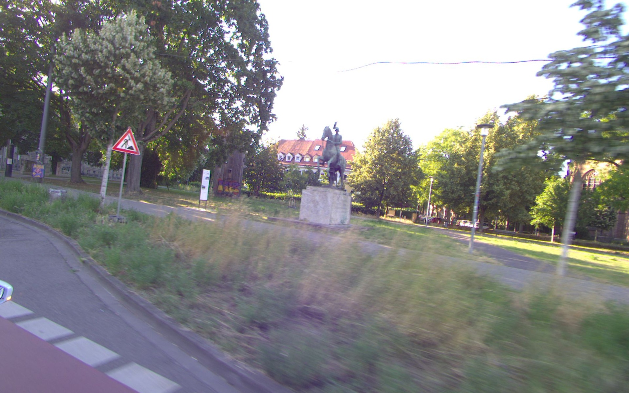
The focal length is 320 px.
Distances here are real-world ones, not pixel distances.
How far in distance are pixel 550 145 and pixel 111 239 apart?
8.21 meters

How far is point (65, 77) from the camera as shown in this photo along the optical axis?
1018 cm

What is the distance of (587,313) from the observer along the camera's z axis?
16.6 feet

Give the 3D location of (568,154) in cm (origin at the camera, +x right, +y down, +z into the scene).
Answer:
(445, -87, 570)

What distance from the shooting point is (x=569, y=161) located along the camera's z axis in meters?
5.70

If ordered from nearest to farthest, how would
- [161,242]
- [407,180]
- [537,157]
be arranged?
1. [537,157]
2. [161,242]
3. [407,180]

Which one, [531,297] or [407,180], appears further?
[407,180]

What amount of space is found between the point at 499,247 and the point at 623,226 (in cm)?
5218

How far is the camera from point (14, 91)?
24.5 metres

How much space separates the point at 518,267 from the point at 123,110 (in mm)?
14289

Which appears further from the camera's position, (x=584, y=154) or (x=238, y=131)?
(x=238, y=131)

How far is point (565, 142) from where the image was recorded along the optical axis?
4841 mm

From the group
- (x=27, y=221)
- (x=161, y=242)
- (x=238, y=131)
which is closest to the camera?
(x=161, y=242)

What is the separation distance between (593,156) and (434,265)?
2947 mm

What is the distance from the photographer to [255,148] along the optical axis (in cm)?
2646

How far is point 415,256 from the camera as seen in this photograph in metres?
6.22

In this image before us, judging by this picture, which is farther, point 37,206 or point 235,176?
point 235,176

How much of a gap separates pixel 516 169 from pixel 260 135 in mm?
18354

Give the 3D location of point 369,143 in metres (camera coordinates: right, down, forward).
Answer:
(6.86, -7.59, 41.32)

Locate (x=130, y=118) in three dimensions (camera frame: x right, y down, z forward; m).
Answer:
(-6.53, -2.93, 11.38)

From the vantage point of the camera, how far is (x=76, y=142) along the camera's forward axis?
2653 cm

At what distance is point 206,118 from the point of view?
24.1 meters

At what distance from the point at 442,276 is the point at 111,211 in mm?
10754
